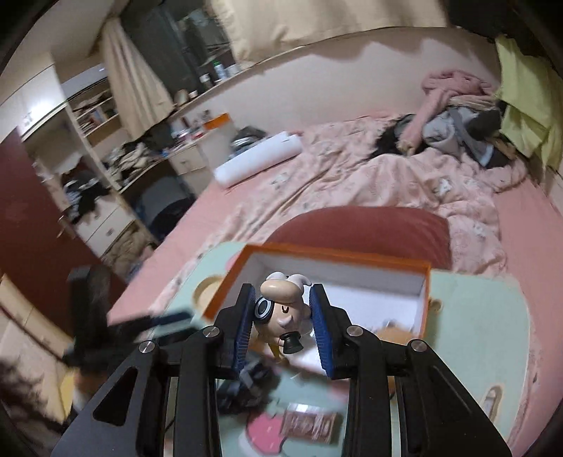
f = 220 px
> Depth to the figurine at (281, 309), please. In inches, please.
Roughly 4.0 in.
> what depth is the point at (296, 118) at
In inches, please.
I'd estimate 49.2 in.
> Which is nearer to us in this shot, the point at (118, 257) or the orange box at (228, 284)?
The orange box at (228, 284), by the look of it.
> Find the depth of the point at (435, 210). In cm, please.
It's roughly 41.6 cm from the lens.
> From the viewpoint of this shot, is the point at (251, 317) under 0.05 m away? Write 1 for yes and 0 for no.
0
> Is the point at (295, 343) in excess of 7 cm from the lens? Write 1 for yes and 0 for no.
1
